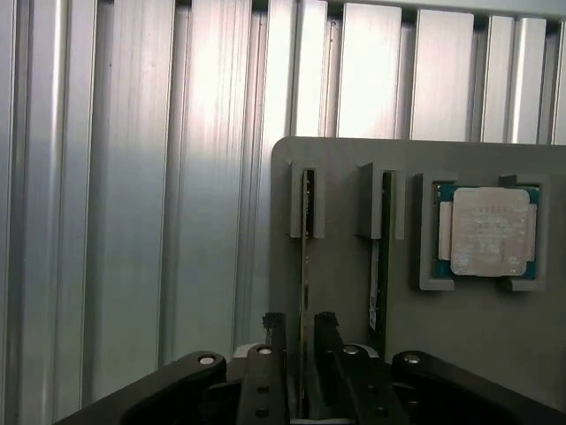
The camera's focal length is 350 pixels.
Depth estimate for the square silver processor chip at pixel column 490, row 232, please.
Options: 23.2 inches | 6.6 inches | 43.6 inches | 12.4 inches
6.6 inches
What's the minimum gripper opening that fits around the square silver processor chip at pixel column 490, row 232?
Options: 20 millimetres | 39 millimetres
39 millimetres
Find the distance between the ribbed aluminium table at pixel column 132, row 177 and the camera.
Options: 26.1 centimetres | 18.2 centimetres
18.2 centimetres
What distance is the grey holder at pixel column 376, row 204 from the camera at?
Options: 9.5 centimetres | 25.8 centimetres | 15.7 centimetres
15.7 centimetres
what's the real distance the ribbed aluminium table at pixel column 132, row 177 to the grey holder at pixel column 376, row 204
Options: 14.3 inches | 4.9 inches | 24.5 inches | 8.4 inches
4.9 inches
